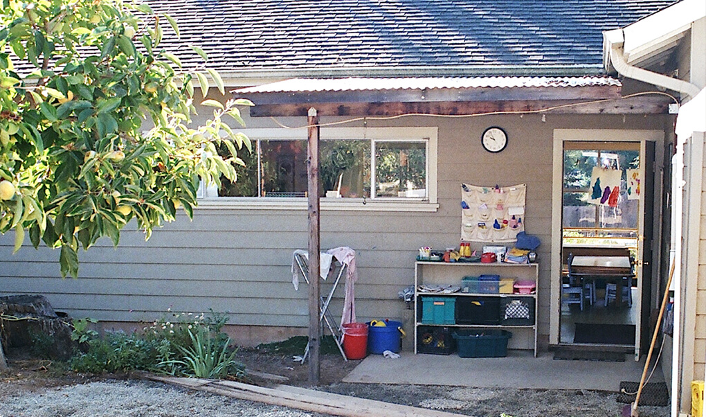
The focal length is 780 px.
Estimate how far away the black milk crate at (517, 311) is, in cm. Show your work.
Opposite edges: (500, 311), (535, 311)
Physical size ≈ 35.5 cm
Apparent size = 535 − 500 = 35 px
Distance from the camera = focal length × physical size / apparent size = 780 × 35.5 / 35 = 791.1 cm
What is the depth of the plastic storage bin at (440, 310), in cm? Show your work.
Opposite edges: (421, 310), (455, 310)
Physical size ≈ 33.9 cm
Apparent size = 455 − 421 = 34 px
Distance from the camera = focal length × physical size / apparent size = 780 × 33.9 / 34 = 777.7 cm
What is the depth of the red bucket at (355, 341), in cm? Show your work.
Opposite edges: (355, 322), (355, 360)
Physical size ≈ 38.0 cm
Apparent size = 360 − 322 = 38 px
Distance from the camera = focal length × physical size / apparent size = 780 × 38.0 / 38 = 780.0 cm
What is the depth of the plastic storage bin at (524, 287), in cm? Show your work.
Opposite edges: (513, 287), (536, 287)
Physical size ≈ 22.9 cm
Apparent size = 536 − 513 = 23 px
Distance from the camera = focal length × physical size / apparent size = 780 × 22.9 / 23 = 776.6 cm
